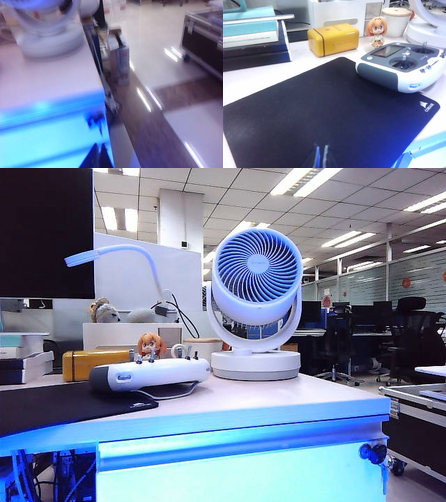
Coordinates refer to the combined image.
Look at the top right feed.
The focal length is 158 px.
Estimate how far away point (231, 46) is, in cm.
40.1
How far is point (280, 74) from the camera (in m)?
0.388
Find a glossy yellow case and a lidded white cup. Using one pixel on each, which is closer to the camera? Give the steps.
Glossy yellow case: pixel (332, 39), depth ≈ 44.0 cm
Lidded white cup: pixel (396, 21), depth ≈ 53.4 cm
Comparison: 44.0 < 53.4
Closer to the camera: glossy yellow case
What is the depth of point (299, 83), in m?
0.354
